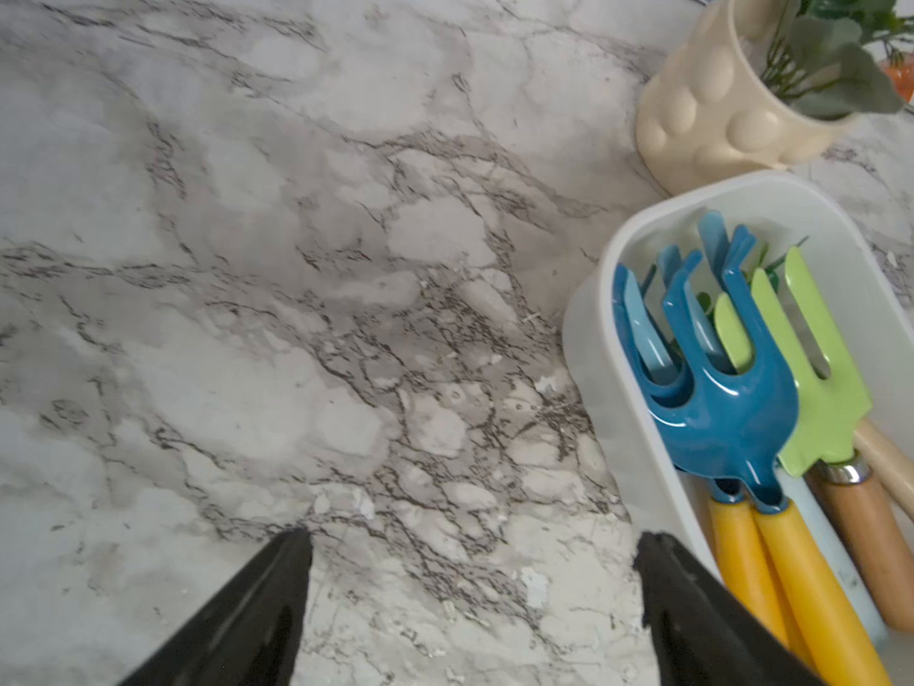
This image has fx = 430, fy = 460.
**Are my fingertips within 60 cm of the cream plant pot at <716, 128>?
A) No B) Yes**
B) Yes

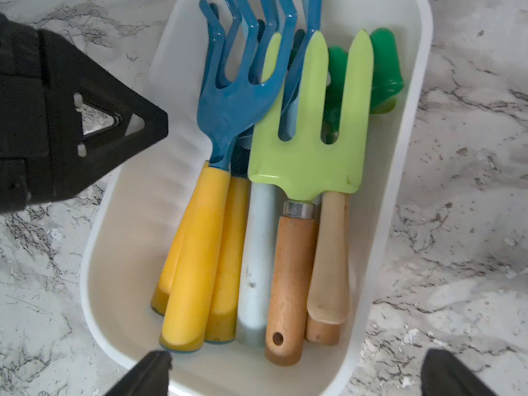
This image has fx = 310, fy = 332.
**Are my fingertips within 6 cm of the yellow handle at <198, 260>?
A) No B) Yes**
A) No

